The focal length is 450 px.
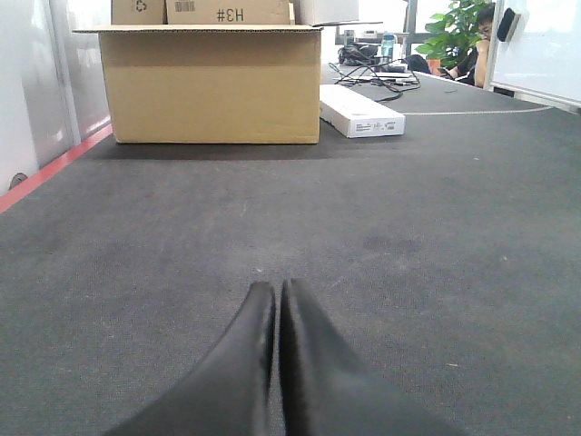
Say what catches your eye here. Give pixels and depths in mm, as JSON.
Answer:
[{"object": "cardboard box", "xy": [214, 86], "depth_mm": 944}]

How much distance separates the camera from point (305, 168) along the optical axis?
2.728ft

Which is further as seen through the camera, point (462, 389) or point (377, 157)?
point (377, 157)

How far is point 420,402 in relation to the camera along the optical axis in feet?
1.045

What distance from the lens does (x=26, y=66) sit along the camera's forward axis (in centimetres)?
85.9

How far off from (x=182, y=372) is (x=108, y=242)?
0.262m

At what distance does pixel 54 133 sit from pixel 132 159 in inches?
8.15

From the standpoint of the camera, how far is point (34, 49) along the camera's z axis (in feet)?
2.924

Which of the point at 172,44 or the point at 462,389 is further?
the point at 172,44

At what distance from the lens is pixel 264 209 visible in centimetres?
65.1

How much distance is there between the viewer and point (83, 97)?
3.627ft

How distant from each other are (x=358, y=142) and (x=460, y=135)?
9.88 inches

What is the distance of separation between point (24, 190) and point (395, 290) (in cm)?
61.6

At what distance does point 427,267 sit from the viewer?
19.41 inches

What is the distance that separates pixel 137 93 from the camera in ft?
3.124

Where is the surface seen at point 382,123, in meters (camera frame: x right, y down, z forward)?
(0.236, -0.175, 1.052)

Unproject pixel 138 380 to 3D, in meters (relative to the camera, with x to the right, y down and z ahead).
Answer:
(-0.108, 0.137, 0.341)

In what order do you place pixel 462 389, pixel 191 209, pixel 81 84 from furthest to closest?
pixel 81 84 → pixel 191 209 → pixel 462 389
